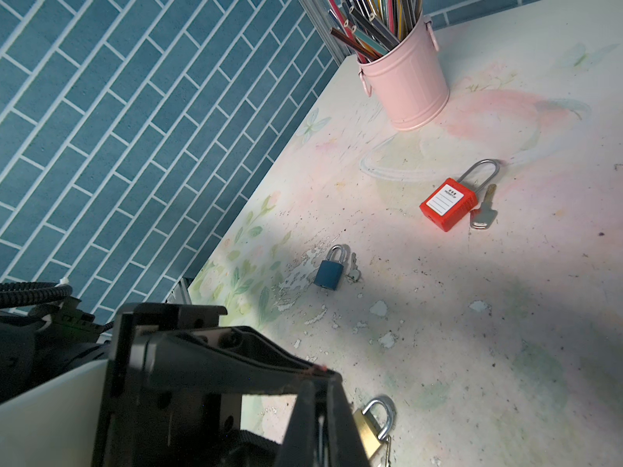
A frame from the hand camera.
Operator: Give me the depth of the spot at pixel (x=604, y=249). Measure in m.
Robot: 0.201 m
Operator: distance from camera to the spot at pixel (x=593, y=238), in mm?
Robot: 209 mm
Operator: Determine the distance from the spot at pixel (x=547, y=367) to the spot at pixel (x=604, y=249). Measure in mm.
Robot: 100 mm
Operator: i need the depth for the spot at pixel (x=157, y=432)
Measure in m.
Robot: 0.112 m
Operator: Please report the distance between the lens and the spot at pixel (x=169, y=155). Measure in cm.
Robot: 62.6 cm
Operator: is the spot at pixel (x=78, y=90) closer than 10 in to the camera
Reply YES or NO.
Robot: NO
